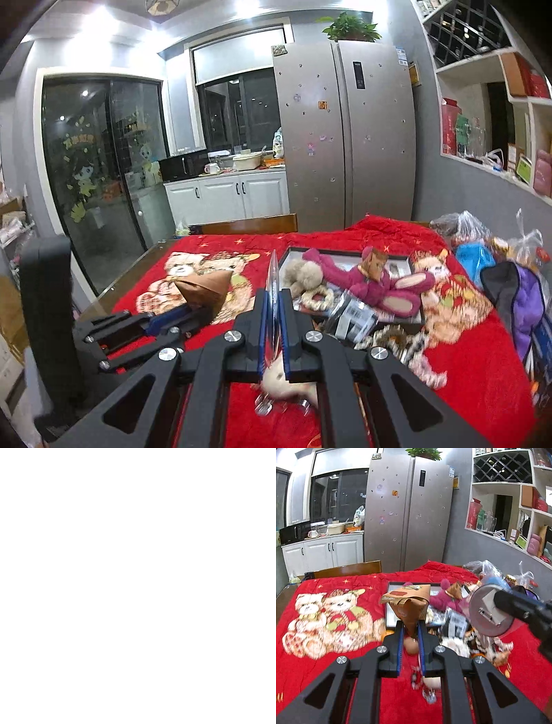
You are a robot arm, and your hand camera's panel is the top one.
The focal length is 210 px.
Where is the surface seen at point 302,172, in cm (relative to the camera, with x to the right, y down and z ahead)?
(20.1, -43.1, 133.4)

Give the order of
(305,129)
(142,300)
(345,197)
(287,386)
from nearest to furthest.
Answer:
(287,386)
(142,300)
(305,129)
(345,197)

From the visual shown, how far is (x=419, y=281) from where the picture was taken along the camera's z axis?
320mm

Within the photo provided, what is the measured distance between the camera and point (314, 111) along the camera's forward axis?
1126mm

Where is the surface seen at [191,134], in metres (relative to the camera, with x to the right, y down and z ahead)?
(-0.913, -1.180, 2.092)

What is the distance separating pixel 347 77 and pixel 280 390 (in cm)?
146.6

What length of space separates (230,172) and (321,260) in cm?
165.6

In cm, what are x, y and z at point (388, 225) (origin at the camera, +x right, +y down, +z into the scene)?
(37.8, -4.0, 61.2)

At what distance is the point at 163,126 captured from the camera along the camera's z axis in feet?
6.64

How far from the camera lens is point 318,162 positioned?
4.201 feet

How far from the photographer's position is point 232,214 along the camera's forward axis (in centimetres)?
203.4

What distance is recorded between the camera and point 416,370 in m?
0.19

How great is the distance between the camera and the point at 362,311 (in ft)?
1.01

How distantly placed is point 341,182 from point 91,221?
77.06 inches

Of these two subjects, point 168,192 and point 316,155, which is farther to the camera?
point 168,192

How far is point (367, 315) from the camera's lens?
30.2 centimetres

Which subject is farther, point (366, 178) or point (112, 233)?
point (112, 233)

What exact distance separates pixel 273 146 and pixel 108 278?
195.6 centimetres

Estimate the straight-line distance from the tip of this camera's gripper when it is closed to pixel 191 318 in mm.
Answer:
81

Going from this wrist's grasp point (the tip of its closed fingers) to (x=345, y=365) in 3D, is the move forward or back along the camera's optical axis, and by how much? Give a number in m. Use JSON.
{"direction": "back", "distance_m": 0.069}

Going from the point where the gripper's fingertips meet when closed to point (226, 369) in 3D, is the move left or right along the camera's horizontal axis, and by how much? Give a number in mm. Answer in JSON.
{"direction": "left", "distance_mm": 17}

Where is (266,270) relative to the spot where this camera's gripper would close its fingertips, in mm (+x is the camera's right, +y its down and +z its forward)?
(-15, 47, 404)

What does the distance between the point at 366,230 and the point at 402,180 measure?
878 mm

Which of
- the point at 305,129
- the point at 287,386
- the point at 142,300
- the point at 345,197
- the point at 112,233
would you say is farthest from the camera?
the point at 112,233

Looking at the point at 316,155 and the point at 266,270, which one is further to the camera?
the point at 316,155

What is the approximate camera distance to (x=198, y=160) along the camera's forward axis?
77.88 inches

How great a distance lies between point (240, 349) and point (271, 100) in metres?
2.34
